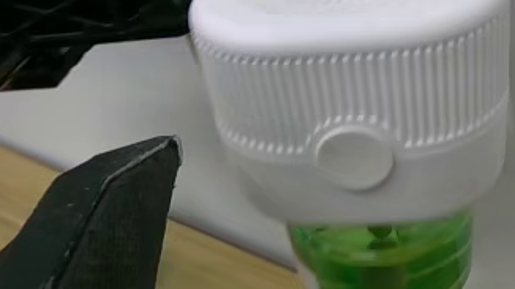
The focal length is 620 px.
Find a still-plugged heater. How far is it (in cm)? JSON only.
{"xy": [351, 51], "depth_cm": 9.4}
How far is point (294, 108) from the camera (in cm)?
10.0
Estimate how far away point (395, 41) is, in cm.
9.3
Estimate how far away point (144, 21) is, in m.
0.159
